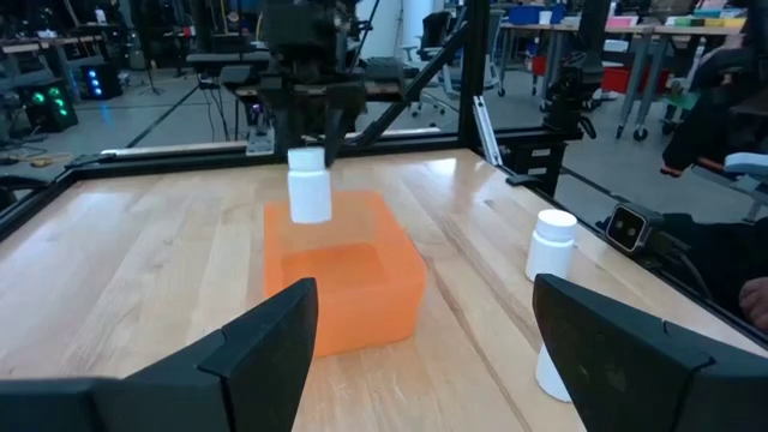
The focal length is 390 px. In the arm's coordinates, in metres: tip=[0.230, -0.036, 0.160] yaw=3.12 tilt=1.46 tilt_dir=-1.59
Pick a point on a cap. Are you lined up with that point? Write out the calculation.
Cap: pixel (556, 226)
Where the gripper would land if lowered straight down: below the image
Gap right in the image ≈ 0.134 m
Gap up in the image ≈ 0.206 m
Image right, in the arm's axes = (cos(yaw), sin(yaw)) = (cos(3.12), sin(3.12)) = (-1.000, 0.022)
Image up, in the arm's axes = (-sin(yaw), cos(yaw)) = (-0.022, -1.000)
Move = gap right × image right + gap up × image up = 0.134 × (-1.000, 0.022) + 0.206 × (-0.022, -1.000) = (-0.139, -0.203) m
Target = tip + move = (0.230, -0.036) + (-0.139, -0.203) = (0.091, -0.239) m
Distance to move = √((-0.139)² + (-0.203)²) = 0.246 m
Lined up (within 0.02 m)? 0.246 ≥ 0.02, so no
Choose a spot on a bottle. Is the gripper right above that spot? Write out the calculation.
Bottle: pixel (307, 173)
Where the gripper would land if lowered straight down: below the image
Gap right in the image ≈ -0.086 m
Gap up in the image ≈ 0.256 m
Image right, in the arm's axes = (cos(yaw), sin(yaw)) = (cos(3.12), sin(3.12)) = (-1.000, 0.022)
Image up, in the arm's axes = (-sin(yaw), cos(yaw)) = (-0.022, -1.000)
Move = gap right × image right + gap up × image up = -0.086 × (-1.000, 0.022) + 0.256 × (-0.022, -1.000) = (0.080, -0.258) m
Target = tip + move = (0.230, -0.036) + (0.080, -0.258) = (0.310, -0.294) m
Distance to move = √(0.080² + (-0.258)²) = 0.270 m
Lined up (within 0.02 m)? 0.270 ≥ 0.02, so no
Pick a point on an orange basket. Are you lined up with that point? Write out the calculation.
Orange basket: pixel (355, 252)
Where the gripper would land if lowered straight down: below the image
Gap right in the image ≈ -0.047 m
Gap up in the image ≈ 0.294 m
Image right, in the arm's axes = (cos(yaw), sin(yaw)) = (cos(3.12), sin(3.12)) = (-1.000, 0.022)
Image up, in the arm's axes = (-sin(yaw), cos(yaw)) = (-0.022, -1.000)
Move = gap right × image right + gap up × image up = -0.047 × (-1.000, 0.022) + 0.294 × (-0.022, -1.000) = (0.041, -0.295) m
Target = tip + move = (0.230, -0.036) + (0.041, -0.295) = (0.271, -0.331) m
Distance to move = √(0.041² + (-0.295)²) = 0.298 m
Lined up (within 0.02 m)? 0.298 ≥ 0.02, so no
